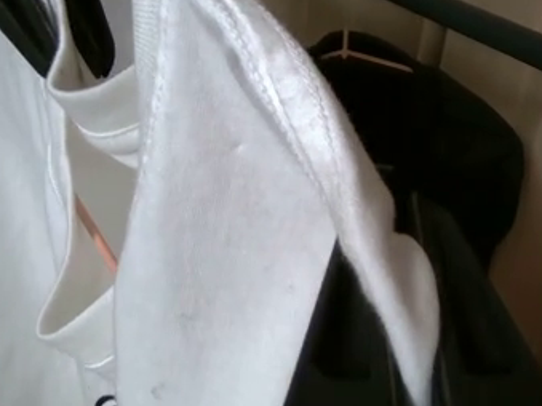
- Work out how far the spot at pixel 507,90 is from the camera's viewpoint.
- 698 mm
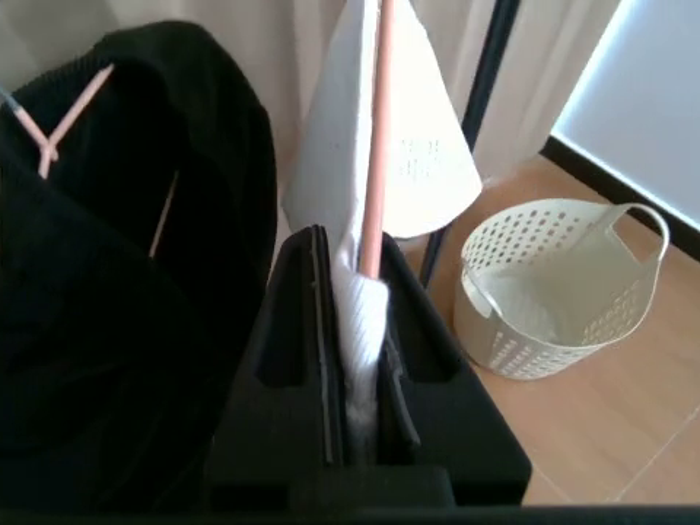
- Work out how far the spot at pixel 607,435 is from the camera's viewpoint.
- 1189 mm
